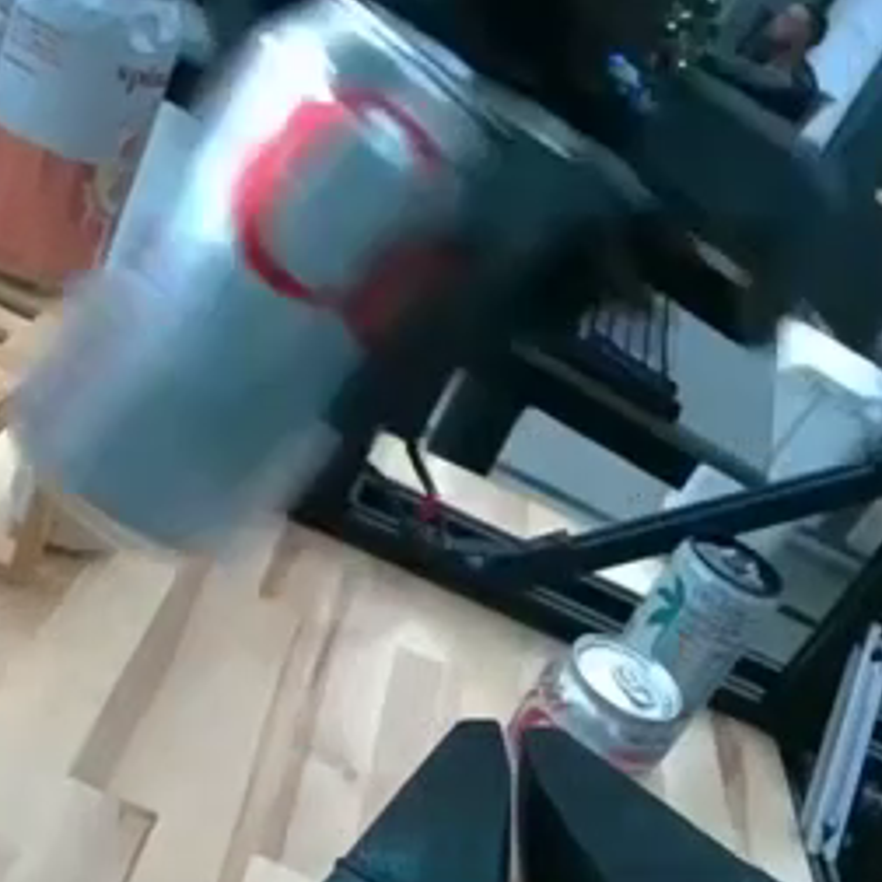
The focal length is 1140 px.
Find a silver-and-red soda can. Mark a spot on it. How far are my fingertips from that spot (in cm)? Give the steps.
Where the fingertips would meet: at (514, 772), depth ≈ 11.0 cm
Silver-and-red soda can: at (215, 330), depth ≈ 23.4 cm
Forward = object depth − fingertip depth = 23.4 − 11.0 = 12.4 cm
Right of the fingertips ≈ -5.0 cm
Down from the fingertips ≈ -6.9 cm
Distance = √(forward² + right² + down²) = √(12.4² + (-5.0)² + (-6.9)²) = 15.0 cm
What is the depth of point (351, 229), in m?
0.23
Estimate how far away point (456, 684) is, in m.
0.66
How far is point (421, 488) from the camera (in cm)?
79.4
